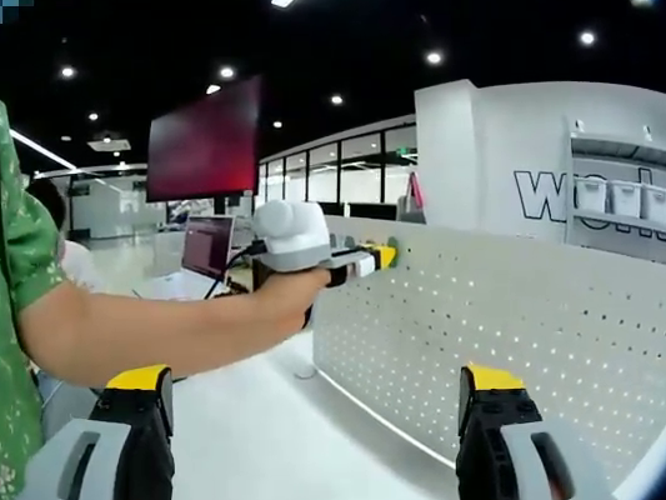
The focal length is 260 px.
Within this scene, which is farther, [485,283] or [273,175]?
[273,175]

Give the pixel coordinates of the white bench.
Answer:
(286,451)

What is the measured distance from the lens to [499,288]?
0.264 m

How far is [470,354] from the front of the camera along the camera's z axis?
0.962 ft

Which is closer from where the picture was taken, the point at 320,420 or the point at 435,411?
the point at 435,411

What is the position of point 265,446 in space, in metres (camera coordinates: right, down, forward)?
(-0.109, 0.338, 0.349)

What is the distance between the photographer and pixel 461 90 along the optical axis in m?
2.109

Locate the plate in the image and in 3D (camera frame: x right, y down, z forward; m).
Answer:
(511, 314), at (0.208, 0.074, 0.249)

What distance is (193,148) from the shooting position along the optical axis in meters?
0.720

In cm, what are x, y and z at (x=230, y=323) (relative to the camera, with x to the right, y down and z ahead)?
(-9.4, 6.8, 22.4)

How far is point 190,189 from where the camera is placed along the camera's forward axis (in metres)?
0.748

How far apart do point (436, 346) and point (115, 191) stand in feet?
23.508

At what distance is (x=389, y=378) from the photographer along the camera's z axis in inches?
16.23

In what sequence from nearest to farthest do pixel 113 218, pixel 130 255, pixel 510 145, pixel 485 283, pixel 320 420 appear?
pixel 485 283 < pixel 320 420 < pixel 510 145 < pixel 130 255 < pixel 113 218

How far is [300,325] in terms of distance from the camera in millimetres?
278

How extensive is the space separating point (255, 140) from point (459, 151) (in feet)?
7.601

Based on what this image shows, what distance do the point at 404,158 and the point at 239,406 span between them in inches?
153.12

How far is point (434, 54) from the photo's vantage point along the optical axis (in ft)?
5.857

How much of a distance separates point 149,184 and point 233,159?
49.4 centimetres
